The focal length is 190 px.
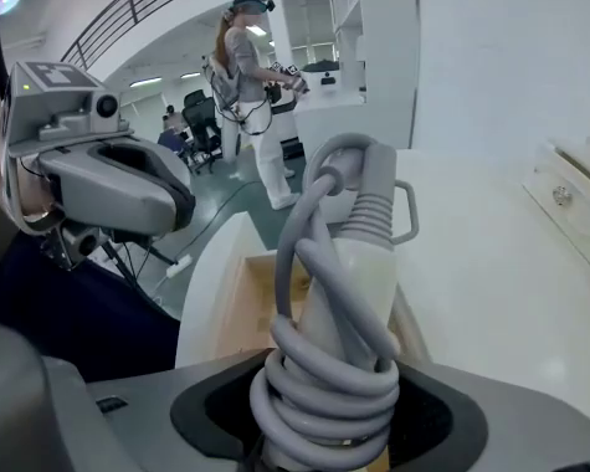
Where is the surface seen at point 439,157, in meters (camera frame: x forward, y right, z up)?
(0.254, 0.240, 0.144)

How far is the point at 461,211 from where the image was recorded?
0.514ft

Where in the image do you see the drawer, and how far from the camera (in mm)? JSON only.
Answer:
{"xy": [237, 309], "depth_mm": 225}

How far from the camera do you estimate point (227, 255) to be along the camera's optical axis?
243 mm

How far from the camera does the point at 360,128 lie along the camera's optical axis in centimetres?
84.5

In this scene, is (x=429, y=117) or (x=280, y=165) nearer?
(x=429, y=117)

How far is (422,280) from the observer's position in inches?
4.68

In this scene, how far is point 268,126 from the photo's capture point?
127.9 centimetres

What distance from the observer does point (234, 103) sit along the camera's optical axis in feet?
4.067

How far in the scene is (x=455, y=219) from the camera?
0.498ft

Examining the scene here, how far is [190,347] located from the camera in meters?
0.162

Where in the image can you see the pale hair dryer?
(348, 299)

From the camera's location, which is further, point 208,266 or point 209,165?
point 209,165

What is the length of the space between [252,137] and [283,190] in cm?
48.1

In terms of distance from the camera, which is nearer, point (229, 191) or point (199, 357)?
point (199, 357)

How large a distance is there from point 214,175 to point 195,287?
2829 millimetres

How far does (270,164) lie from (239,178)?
1.073 m

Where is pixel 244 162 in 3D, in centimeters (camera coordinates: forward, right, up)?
(268.7, -75.4, 107.3)

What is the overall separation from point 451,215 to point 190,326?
0.994 feet
